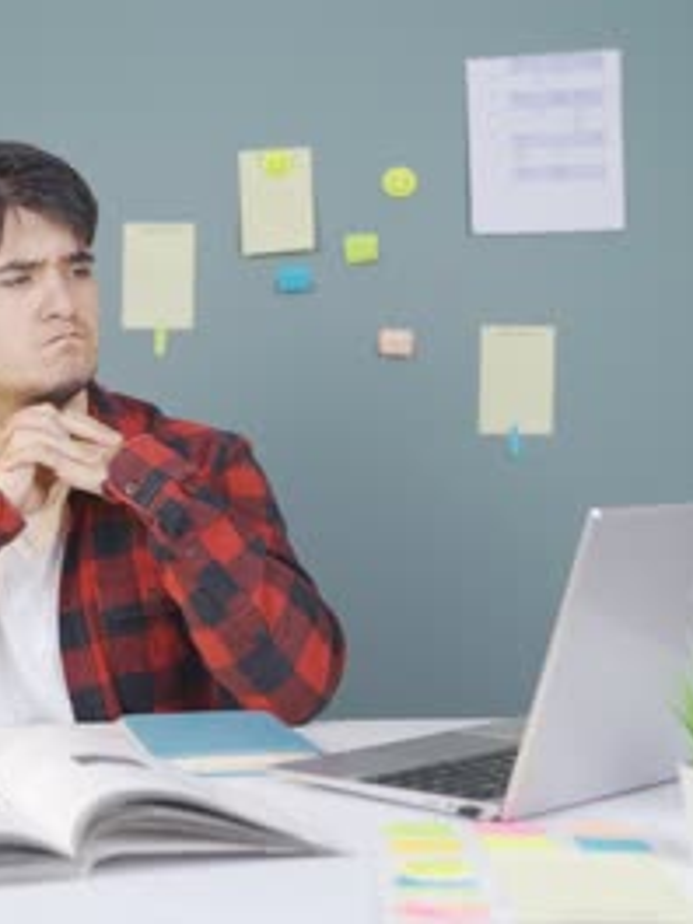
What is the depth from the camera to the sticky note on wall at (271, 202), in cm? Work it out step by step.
Opposite edges: (276, 147), (276, 255)
Real size parallel to the image plane ≈ 16.8 cm
Size in the image = 255 - 147 = 108 px
Focal length ≈ 1640 px
Distance = focal length · real size / size in the image = 1640 · 16.8 / 108 = 255.1 cm
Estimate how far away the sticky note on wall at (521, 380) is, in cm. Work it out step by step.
Opposite edges: (516, 324), (516, 434)
Real size parallel to the image plane ≈ 16.8 cm
Size in the image = 434 - 324 = 110 px
Distance = focal length · real size / size in the image = 1640 · 16.8 / 110 = 250.5 cm
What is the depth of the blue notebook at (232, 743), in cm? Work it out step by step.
Opposite edges: (135, 743), (314, 743)
Real size parallel to the image plane ≈ 15.7 cm
Size in the image = 314 - 135 = 179 px
Distance = focal length · real size / size in the image = 1640 · 15.7 / 179 = 143.8 cm
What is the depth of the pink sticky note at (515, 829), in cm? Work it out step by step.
Opposite edges: (477, 827), (542, 829)
Real size parallel to the image plane ≈ 4.4 cm
Size in the image = √((542 - 477)² + (829 - 827)²) = 65 px
Distance = focal length · real size / size in the image = 1640 · 4.4 / 65 = 111.0 cm
